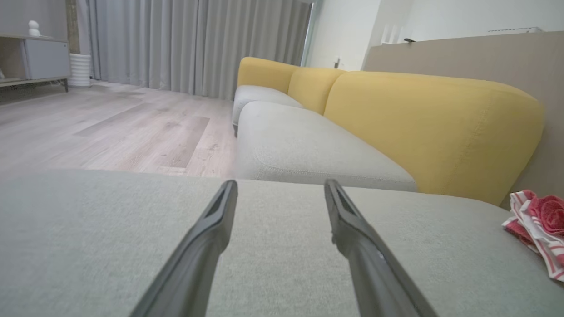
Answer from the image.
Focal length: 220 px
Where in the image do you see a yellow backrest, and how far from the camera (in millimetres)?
(433, 127), 745 millimeters
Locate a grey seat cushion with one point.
(79, 241)
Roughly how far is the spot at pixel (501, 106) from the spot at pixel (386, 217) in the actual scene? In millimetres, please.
566 millimeters
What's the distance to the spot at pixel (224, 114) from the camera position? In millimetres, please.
2492 millimeters
